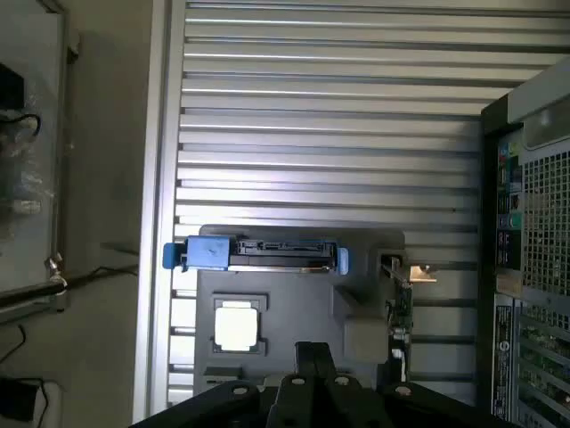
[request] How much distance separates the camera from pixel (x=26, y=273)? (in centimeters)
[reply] Measured from the camera, pixel (x=26, y=273) is 108.6 centimeters away.
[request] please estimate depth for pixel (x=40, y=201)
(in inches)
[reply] Measured from the camera, pixel (x=40, y=201) is 43.0 inches away.
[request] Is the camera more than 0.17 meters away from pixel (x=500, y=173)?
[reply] Yes
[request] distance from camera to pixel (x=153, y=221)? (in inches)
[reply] Pixel (x=153, y=221) lies at roughly 15.0 inches from the camera.
